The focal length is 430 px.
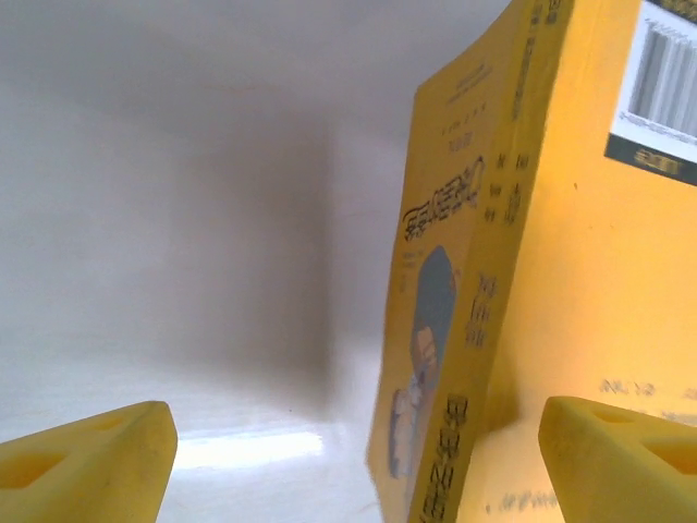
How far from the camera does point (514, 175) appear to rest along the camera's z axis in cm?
9.1

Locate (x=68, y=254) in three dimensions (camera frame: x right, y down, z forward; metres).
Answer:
(-0.119, -0.002, 0.180)

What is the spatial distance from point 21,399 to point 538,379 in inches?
7.67

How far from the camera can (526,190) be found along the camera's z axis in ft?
0.290

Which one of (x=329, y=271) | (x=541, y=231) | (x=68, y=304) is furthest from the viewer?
(x=329, y=271)

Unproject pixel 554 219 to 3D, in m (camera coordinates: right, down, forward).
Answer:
(0.044, -0.009, 0.092)

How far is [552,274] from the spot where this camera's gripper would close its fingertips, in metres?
0.054

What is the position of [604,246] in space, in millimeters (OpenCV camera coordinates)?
(60, -3, 100)

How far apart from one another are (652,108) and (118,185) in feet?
0.642

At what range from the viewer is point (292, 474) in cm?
24.6

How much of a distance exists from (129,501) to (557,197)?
4.06 inches

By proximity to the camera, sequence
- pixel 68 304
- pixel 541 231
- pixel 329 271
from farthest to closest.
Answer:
pixel 329 271 > pixel 68 304 > pixel 541 231

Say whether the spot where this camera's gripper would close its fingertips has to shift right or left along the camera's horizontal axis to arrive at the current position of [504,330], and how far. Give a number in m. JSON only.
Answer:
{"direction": "right", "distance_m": 0.031}

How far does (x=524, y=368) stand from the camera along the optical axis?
95 mm

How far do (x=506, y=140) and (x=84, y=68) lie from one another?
0.179 metres

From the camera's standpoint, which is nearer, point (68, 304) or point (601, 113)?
point (601, 113)

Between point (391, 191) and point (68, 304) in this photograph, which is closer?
point (68, 304)

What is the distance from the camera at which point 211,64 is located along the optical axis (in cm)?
20.9

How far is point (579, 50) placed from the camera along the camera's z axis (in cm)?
8.7

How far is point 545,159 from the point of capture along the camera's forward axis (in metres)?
0.088

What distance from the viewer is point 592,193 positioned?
9.6 centimetres

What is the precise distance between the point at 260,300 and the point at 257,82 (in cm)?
11.5

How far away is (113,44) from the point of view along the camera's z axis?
185 mm

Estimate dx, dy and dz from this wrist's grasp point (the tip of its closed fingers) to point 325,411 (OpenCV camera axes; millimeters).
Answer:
(-16, 57, 163)

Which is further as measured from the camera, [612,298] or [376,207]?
[376,207]

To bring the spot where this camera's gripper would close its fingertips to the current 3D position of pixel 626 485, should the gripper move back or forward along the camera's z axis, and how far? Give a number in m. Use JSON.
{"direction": "back", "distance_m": 0.028}

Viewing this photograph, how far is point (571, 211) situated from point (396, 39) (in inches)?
8.80
